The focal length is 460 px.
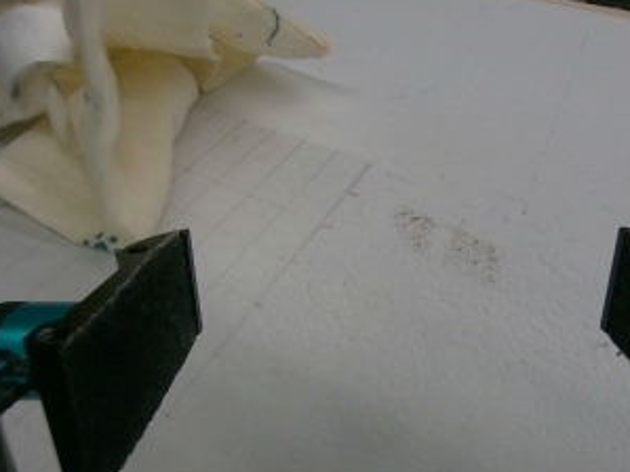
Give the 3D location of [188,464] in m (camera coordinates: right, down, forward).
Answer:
(-0.037, 0.067, 0.138)

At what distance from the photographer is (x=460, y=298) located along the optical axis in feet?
0.565

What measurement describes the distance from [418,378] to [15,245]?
0.173 meters

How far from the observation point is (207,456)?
0.458 ft

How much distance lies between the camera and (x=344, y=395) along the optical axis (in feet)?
0.490

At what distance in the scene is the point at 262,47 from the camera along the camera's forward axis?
9.87 inches

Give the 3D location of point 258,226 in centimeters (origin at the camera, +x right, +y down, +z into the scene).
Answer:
(-2.4, -0.4, 20.3)

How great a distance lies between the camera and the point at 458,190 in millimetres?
213

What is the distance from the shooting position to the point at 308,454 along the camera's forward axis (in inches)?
5.43

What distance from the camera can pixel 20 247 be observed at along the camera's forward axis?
20.1 centimetres

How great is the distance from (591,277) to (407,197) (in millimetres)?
84

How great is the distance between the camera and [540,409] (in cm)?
14.1

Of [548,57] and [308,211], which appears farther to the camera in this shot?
[548,57]

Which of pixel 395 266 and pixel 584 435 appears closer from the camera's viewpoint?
pixel 584 435

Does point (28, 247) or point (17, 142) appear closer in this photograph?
point (28, 247)

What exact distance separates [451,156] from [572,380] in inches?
4.82

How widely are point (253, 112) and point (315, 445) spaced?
186 millimetres

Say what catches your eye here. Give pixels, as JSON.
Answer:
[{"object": "cloth", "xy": [116, 106]}]
